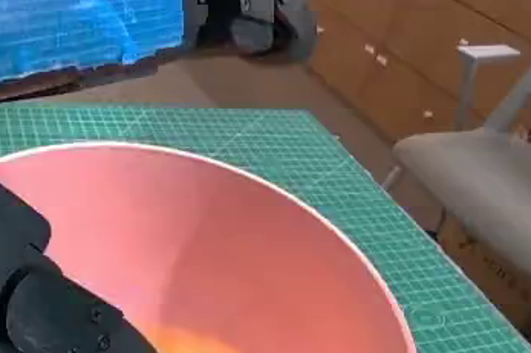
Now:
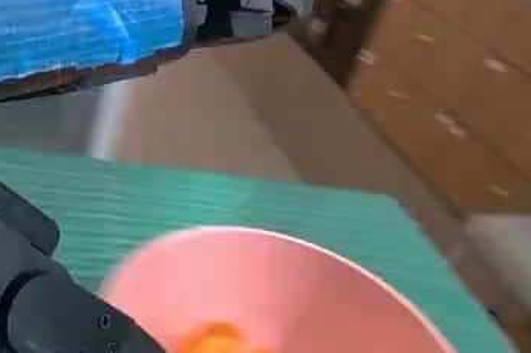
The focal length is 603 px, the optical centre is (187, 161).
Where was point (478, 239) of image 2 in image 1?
[408, 159]
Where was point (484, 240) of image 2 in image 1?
[414, 159]
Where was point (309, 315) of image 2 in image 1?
[204, 242]
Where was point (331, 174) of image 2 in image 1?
hidden
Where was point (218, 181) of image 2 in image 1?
[108, 112]
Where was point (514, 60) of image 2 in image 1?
out of view
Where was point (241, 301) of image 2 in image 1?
[118, 236]
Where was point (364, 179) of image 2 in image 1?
hidden
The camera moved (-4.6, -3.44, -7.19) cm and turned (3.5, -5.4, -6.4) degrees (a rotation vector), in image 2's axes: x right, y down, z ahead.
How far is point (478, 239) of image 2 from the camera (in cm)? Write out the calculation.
Same point in image 1: (408, 159)
Lens distortion: small
Corrected for the turn = (408, 159) rotated by (-3.5, 5.4, 6.4) degrees = (472, 226)
Shift in y = 226 - 239 = -13 px
Pixels from centre = 226 - 161 = 65 px
Depth = (focal length · move down - pixels from centre · move ahead) / shift = (603 · (-3.44) - 65 · (-7.19)) / (-13) = (-2074.32 - (-467.35)) / (-13) = -1606.97 / (-13) = 123.6 cm
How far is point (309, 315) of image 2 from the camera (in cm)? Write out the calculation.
Same point in image 1: (204, 242)
Lens distortion: small
Corrected for the turn = (204, 242) rotated by (-3.5, 5.4, 6.4) degrees = (250, 285)
Shift in x = 250 - 309 = -59 px
Pixels from centre = 250 - 187 = 63 px
Depth = (focal length · move right - pixels from centre · move ahead) / shift = (603 · (-4.6) - 63 · (-7.19)) / (-59) = (-2773.8 - (-452.97)) / (-59) = -2320.83 / (-59) = 39.3 cm
